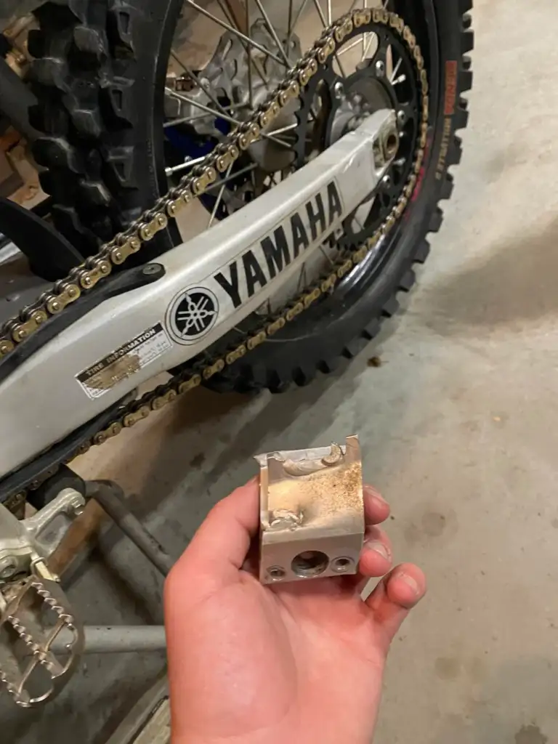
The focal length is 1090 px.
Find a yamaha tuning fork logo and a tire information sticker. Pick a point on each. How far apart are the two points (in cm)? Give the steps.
Yamaha tuning fork logo: pixel (192, 314), depth ~ 95.0 cm
Tire information sticker: pixel (124, 361), depth ~ 92.0 cm
Offset across the image ~ 6.8 cm
Depth offset = 95.0 - 92.0 = 3.0 cm
Total distance = sqrt(offset across the image**2 + depth offset**2) = sqrt(6.8**2 + 3.0**2) = 7.4 cm
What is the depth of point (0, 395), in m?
0.858
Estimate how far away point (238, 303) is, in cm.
99.6
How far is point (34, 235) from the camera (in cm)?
91.4
